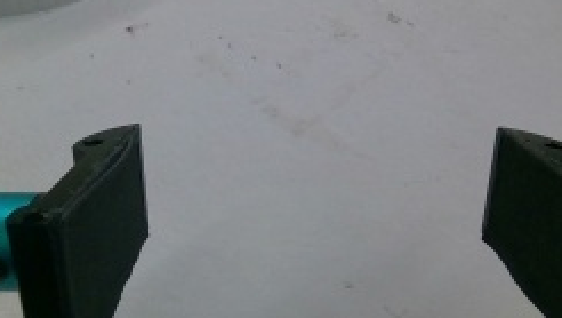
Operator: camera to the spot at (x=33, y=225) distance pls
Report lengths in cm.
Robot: 6.8 centimeters
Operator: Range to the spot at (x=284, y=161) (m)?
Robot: 0.209 meters
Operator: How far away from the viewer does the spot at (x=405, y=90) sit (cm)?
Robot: 23.6 centimeters
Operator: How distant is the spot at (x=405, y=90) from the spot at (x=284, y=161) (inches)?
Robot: 2.8 inches
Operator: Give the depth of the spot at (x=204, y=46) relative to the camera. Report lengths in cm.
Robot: 25.8 centimeters
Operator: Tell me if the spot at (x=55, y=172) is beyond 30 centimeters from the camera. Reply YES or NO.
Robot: NO
